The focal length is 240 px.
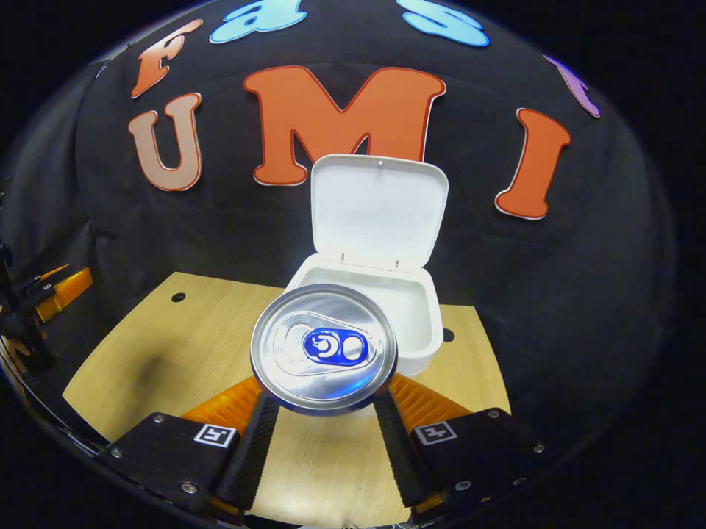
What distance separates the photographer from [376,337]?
0.365ft

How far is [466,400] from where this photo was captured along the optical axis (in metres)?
0.434

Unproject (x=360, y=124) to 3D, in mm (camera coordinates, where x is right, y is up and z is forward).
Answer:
(22, 270, 335)

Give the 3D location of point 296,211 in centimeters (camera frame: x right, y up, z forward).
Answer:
(-12.0, 13.3, 49.0)

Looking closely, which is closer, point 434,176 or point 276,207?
point 434,176

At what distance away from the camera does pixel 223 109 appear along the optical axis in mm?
313

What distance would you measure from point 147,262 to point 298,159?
1.982ft

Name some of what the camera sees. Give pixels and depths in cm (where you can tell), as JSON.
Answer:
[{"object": "pop can", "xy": [324, 346], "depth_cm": 10.5}, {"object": "white garbage bin", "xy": [415, 344]}, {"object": "wooden desk", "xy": [165, 352], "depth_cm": 41.2}]

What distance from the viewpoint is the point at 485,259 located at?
1.799 feet

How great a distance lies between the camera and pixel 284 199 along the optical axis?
46.8 centimetres

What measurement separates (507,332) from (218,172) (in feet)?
3.337

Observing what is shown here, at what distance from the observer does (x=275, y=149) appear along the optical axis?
1.242 ft

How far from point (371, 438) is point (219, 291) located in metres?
0.645

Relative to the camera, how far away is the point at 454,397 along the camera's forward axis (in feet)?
1.453

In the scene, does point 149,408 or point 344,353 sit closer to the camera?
point 344,353

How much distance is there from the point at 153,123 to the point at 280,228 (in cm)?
44.2

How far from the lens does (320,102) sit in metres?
0.306

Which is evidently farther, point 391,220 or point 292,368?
point 391,220
